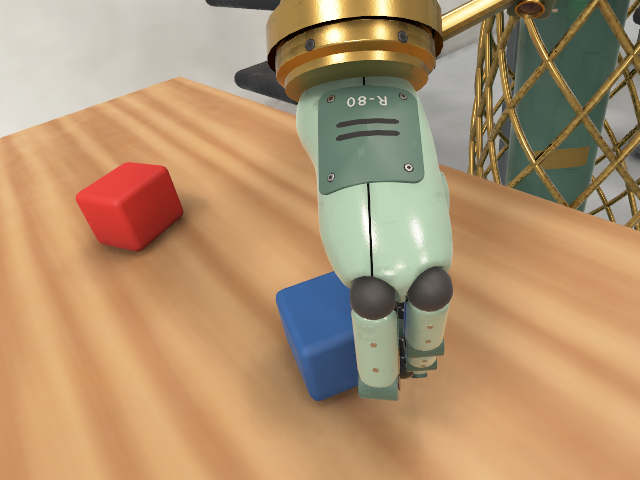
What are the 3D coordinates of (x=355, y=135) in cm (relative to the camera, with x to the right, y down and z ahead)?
(1.2, -3.4, 15.1)

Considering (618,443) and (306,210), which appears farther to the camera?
(306,210)

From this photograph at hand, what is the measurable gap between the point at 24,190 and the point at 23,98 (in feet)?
5.084

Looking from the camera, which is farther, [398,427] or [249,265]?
[249,265]

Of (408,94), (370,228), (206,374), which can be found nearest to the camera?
(370,228)

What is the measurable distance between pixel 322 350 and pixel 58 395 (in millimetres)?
162

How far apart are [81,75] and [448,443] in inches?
80.71

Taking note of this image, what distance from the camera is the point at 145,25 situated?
6.247 ft

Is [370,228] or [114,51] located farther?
[114,51]

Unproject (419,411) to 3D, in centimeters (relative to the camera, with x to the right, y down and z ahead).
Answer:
(4.7, 8.1, 21.9)

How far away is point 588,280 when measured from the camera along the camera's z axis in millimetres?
269

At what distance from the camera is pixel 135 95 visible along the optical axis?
2.428ft

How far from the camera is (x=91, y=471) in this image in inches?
8.66

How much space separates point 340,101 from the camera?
0.522 ft

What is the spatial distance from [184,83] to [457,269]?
2.024 ft

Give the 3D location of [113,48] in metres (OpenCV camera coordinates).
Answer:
(-0.834, -0.774, 1.864)

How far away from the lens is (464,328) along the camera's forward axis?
255 mm

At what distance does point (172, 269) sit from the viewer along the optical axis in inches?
13.46

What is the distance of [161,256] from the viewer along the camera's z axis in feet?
1.174

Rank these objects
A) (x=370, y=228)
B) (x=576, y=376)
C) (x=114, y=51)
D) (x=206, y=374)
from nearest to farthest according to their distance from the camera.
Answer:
1. (x=370, y=228)
2. (x=576, y=376)
3. (x=206, y=374)
4. (x=114, y=51)

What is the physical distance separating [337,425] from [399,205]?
12.7cm

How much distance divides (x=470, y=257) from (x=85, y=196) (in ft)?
0.936

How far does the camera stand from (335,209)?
148mm
